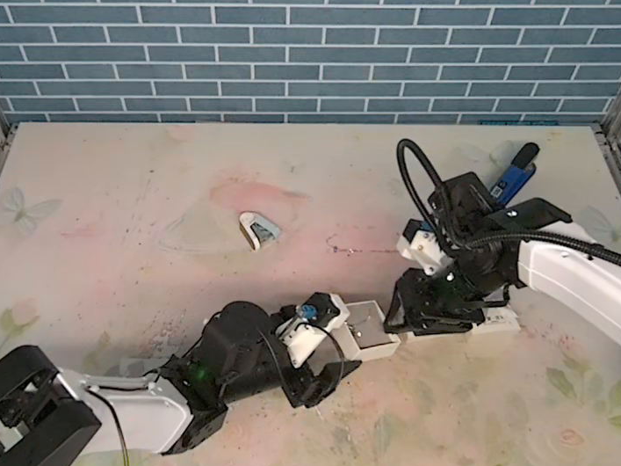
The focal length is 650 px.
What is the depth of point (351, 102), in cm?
123.8
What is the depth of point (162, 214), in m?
1.109
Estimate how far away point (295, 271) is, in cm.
103.5
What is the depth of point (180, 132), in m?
1.240
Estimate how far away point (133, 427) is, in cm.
57.3
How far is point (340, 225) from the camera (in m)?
1.094
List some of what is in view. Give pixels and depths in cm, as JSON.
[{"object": "blue black stapler", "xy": [522, 169], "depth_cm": 111.9}]
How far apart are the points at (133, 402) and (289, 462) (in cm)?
35.7
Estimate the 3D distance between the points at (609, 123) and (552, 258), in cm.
79.4
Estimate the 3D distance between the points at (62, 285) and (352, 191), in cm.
52.4
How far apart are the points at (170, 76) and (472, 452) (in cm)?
78.9
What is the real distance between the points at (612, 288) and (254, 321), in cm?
35.0
